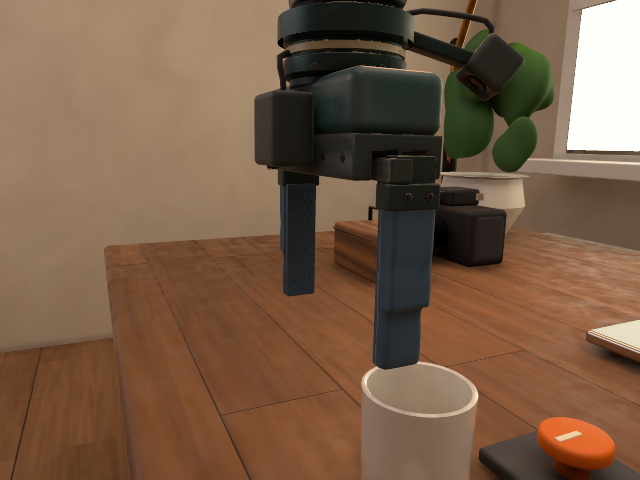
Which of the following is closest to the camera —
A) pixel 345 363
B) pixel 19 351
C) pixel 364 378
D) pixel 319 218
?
pixel 364 378

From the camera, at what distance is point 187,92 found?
2504 mm

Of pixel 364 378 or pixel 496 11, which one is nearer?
pixel 364 378

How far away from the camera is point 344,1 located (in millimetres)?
227

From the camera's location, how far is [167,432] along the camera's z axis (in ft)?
1.542

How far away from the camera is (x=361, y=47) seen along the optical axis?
0.742 feet

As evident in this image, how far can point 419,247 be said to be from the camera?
21.1cm

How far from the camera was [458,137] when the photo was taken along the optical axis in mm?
1491

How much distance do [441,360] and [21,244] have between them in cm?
230.4

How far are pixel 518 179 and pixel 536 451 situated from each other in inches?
44.41

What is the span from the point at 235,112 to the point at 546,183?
73.46 inches

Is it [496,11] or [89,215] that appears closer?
[89,215]

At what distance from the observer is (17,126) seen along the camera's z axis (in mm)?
2228

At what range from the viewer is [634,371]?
61.3cm

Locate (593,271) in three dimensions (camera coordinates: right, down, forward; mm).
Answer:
(615, 71, 1105)

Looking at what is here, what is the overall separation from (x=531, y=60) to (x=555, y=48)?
1805 mm

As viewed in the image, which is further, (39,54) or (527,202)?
(527,202)

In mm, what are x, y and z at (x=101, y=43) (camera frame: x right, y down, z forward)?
(-1026, -923, 2306)

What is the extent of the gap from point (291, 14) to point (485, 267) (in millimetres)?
993

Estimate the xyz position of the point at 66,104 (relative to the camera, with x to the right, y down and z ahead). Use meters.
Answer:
(-1.183, -0.632, 2.292)

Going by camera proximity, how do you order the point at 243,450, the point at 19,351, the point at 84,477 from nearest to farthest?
the point at 243,450 < the point at 84,477 < the point at 19,351

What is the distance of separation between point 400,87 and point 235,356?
1.648ft

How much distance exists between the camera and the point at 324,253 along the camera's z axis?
4.085 ft
